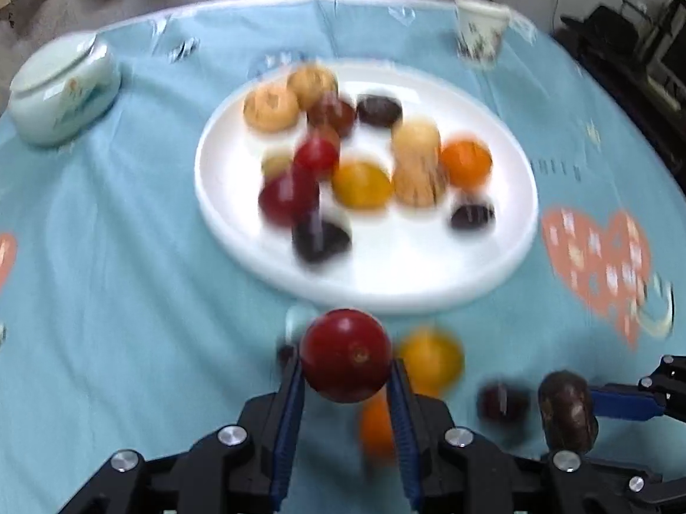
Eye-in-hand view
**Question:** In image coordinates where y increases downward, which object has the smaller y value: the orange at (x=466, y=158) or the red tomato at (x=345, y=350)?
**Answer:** the orange

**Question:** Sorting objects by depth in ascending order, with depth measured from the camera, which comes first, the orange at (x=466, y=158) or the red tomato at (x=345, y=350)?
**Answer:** the red tomato

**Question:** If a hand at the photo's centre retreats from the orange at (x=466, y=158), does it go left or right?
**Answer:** left

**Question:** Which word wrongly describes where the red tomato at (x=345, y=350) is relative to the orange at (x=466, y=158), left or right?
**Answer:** right

